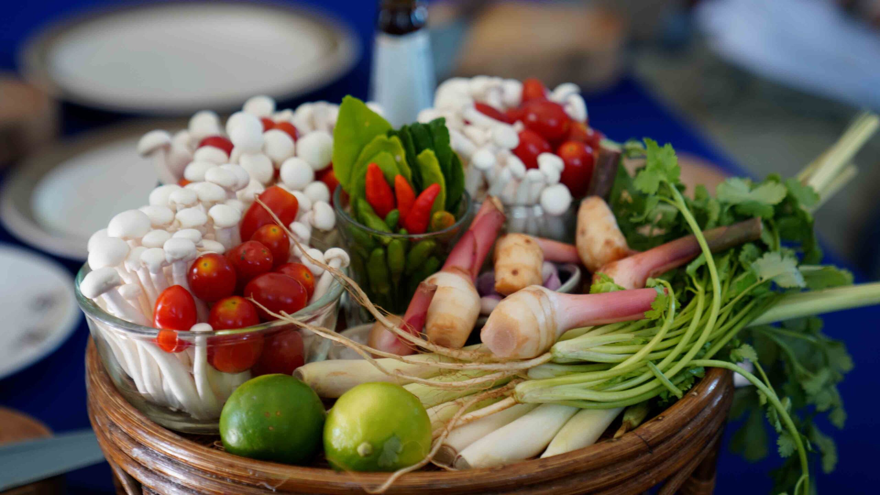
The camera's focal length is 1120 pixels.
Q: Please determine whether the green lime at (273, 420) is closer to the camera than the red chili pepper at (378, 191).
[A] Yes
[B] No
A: A
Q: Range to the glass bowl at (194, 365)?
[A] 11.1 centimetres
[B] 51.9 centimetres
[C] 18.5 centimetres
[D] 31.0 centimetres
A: B
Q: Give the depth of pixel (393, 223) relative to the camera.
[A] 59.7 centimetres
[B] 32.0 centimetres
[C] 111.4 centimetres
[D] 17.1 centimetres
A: A
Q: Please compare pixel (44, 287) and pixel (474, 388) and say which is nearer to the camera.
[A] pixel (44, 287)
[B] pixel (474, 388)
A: B
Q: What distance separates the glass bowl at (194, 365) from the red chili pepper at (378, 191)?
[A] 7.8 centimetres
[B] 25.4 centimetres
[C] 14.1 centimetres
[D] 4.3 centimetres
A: C
